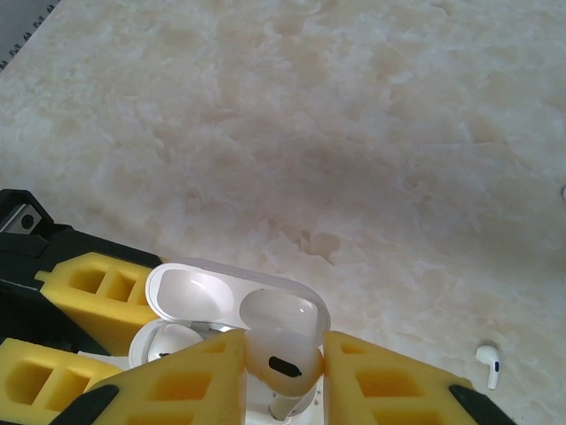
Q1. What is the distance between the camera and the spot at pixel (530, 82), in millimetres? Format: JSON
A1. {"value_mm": 353}

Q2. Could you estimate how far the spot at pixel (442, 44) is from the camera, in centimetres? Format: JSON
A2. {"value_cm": 38}

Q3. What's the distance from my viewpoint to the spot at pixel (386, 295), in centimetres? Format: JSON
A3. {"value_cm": 31}

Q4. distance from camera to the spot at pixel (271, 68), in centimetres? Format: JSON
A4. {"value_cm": 41}

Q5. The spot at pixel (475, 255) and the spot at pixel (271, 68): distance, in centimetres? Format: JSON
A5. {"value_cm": 30}

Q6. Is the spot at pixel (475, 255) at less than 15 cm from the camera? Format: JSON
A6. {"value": false}

